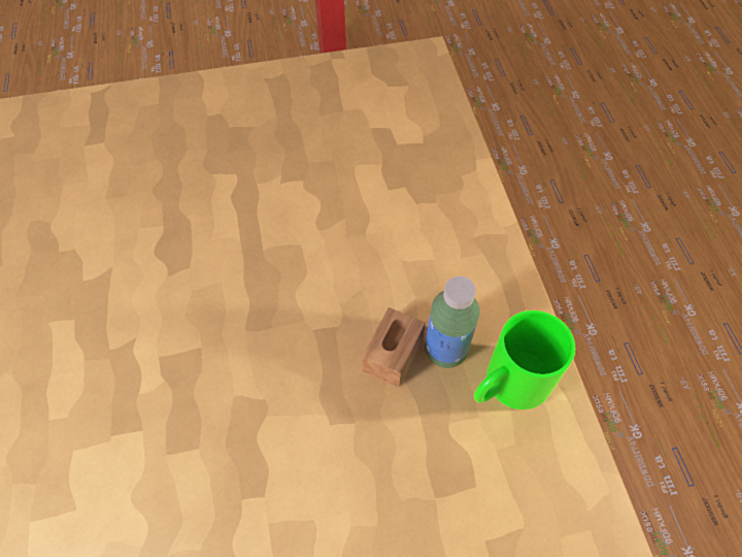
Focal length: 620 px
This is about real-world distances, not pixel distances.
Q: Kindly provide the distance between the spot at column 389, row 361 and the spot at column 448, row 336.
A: 2.9 in
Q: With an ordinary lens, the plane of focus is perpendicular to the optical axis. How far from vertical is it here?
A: 59 deg
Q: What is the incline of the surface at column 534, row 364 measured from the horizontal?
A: 1 deg
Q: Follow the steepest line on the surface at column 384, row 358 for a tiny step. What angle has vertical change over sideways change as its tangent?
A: 1 deg
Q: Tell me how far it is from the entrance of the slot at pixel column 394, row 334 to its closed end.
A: 0.7 in
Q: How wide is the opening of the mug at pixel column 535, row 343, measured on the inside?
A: 2.6 in
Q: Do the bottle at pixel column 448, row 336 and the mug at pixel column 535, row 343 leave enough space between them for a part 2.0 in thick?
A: No
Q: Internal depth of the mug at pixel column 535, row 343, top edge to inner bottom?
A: 3.6 in
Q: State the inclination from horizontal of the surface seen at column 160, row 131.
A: 0 deg
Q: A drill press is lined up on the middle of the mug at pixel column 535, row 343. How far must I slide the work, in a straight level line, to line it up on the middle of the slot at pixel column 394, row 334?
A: 5.7 in
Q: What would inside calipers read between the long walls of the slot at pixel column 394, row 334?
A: 0.7 in
